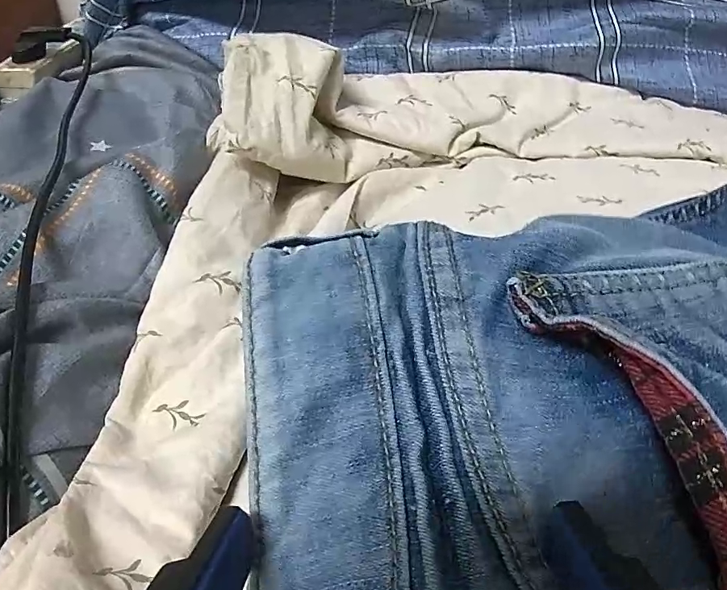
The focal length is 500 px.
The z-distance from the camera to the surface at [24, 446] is 5.9in.
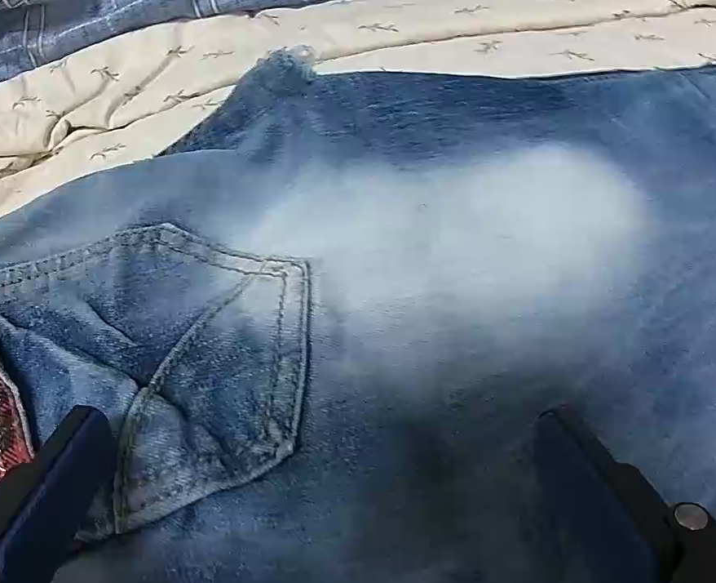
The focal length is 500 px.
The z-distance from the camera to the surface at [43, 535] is 2.8in.
